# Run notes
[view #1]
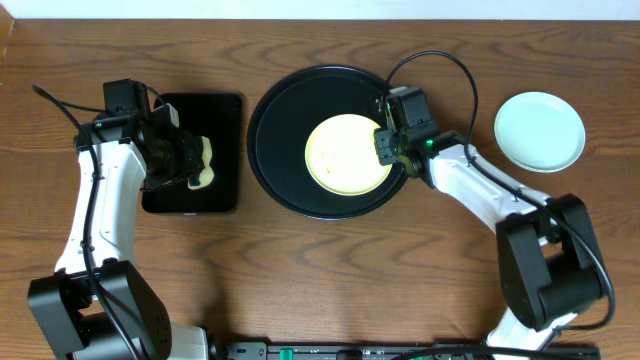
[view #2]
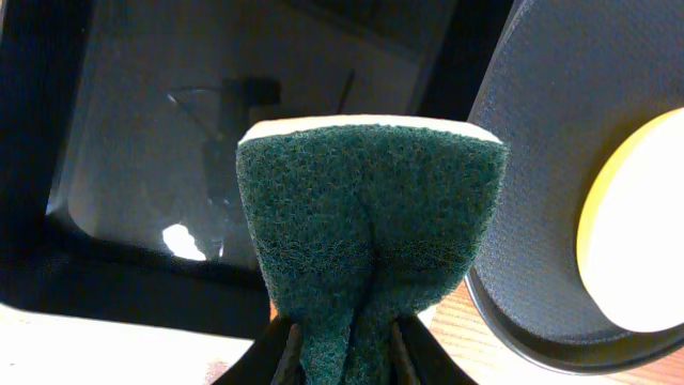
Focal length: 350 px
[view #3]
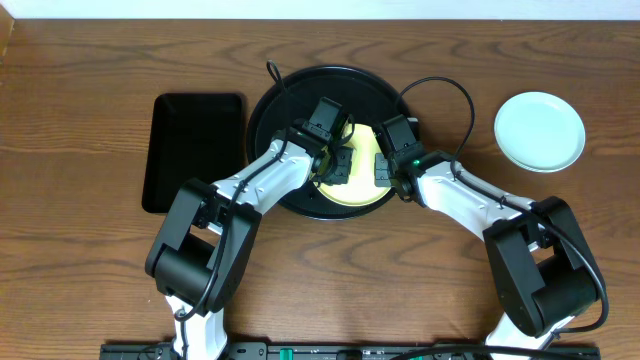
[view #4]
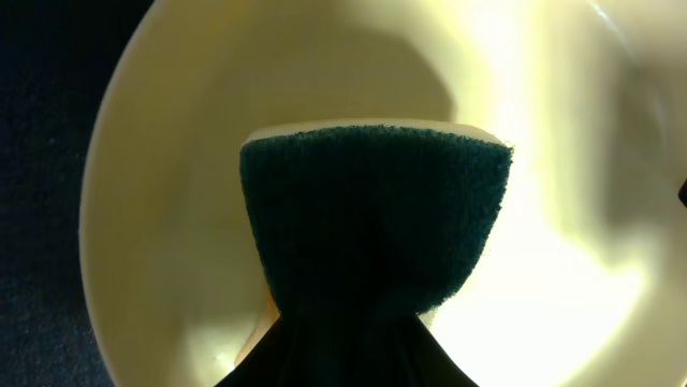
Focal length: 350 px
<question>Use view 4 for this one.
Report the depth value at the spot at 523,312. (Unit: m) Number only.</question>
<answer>0.115</answer>
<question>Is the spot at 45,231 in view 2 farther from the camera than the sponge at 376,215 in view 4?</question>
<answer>Yes.</answer>
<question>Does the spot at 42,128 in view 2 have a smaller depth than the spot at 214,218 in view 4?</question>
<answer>No.</answer>
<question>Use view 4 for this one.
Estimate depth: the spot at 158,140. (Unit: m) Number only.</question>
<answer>0.081</answer>
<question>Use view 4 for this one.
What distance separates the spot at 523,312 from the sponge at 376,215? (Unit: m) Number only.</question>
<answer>0.073</answer>
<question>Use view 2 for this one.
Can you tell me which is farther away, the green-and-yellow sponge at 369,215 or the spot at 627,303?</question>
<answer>spot at 627,303</answer>
